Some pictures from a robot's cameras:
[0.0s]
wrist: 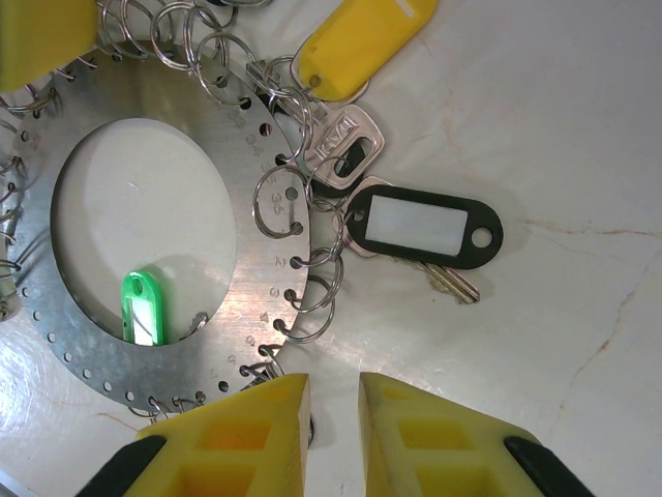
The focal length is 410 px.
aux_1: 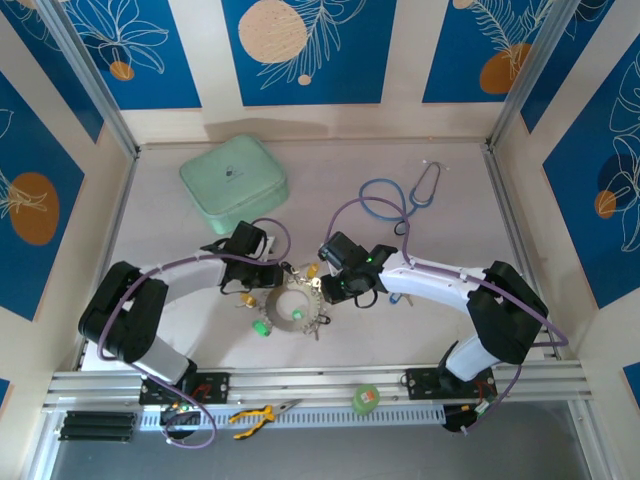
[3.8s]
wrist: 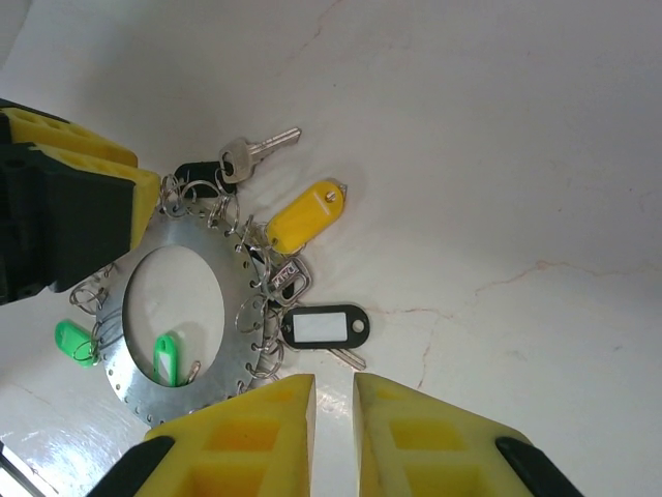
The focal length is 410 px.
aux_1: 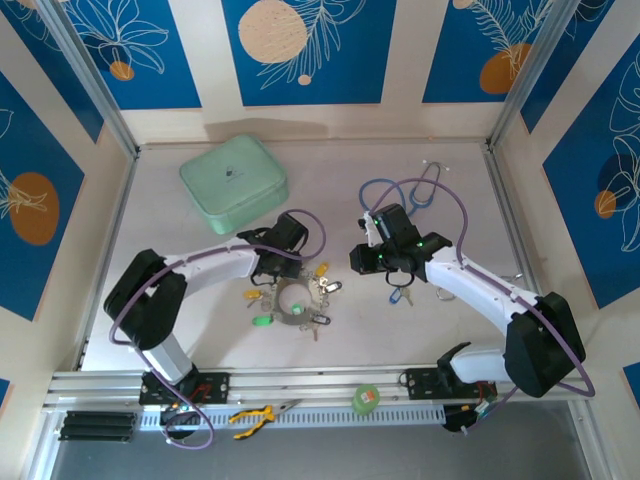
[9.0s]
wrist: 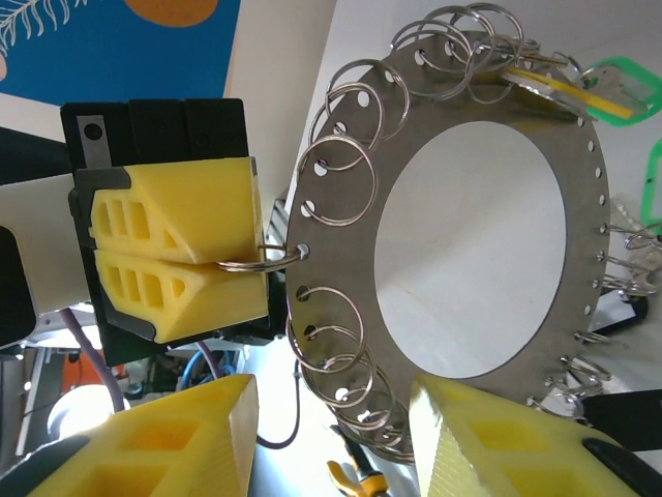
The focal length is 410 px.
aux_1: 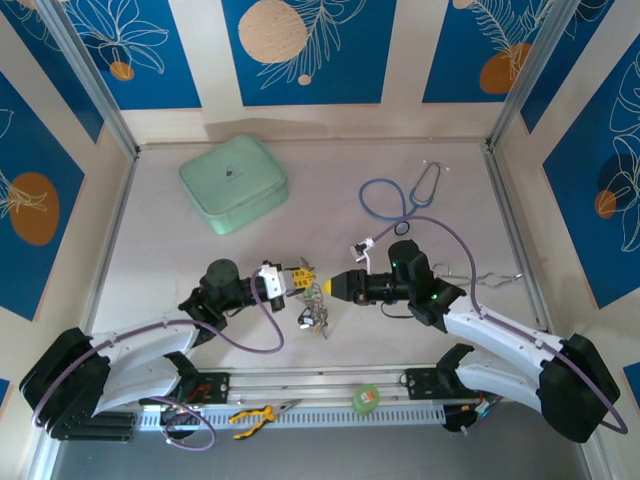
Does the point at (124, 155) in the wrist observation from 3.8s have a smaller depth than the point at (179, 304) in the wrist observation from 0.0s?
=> No
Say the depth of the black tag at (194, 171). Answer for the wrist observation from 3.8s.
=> 9.7in
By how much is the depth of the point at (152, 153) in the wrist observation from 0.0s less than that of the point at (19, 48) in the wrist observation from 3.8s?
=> 7.2in
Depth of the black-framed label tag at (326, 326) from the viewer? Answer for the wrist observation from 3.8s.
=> 8.2in
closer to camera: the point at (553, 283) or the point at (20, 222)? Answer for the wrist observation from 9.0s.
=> The point at (20, 222)
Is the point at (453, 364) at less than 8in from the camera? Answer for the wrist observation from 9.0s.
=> No
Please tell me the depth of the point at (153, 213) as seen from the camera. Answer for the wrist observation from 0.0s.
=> 6.1in
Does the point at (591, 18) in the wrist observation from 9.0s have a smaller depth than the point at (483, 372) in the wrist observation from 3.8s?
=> No
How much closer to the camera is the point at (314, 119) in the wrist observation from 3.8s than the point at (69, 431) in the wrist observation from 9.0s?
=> 18.8in
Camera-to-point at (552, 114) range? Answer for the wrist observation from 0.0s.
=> 4.5in
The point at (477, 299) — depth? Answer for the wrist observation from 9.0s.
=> 10.9in
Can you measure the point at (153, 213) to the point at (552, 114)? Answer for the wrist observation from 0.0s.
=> 5.5in
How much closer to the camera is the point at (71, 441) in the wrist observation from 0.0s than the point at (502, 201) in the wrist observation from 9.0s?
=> 3.2in
